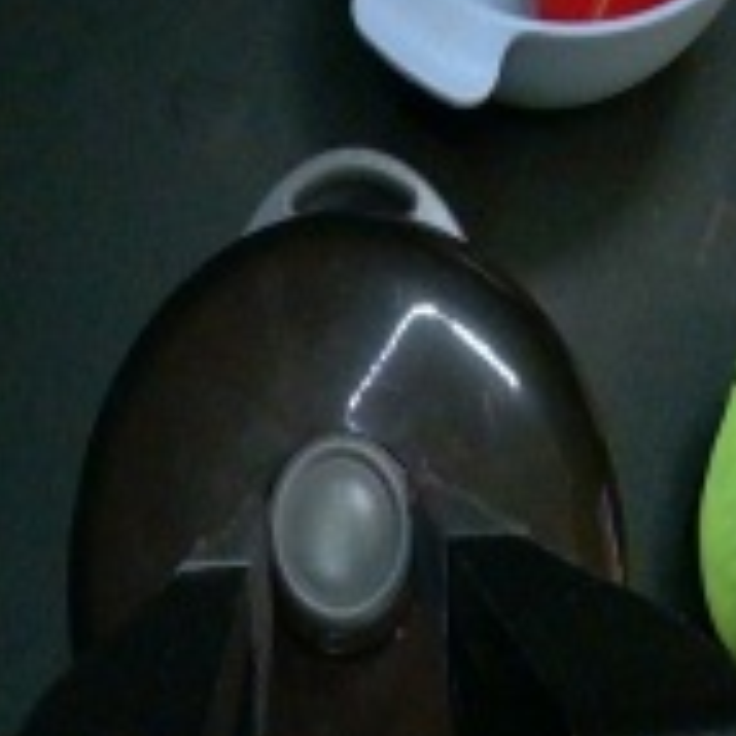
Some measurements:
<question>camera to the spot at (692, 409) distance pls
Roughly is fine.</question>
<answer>I'd estimate 0.26 metres.</answer>
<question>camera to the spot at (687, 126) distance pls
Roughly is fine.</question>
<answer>I'd estimate 0.28 metres.</answer>
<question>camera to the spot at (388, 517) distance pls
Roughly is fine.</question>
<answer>I'd estimate 0.13 metres.</answer>
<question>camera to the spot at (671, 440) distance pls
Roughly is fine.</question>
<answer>I'd estimate 0.26 metres.</answer>
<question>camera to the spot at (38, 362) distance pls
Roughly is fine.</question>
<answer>I'd estimate 0.28 metres.</answer>
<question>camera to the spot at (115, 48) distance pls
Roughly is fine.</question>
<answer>I'd estimate 0.30 metres.</answer>
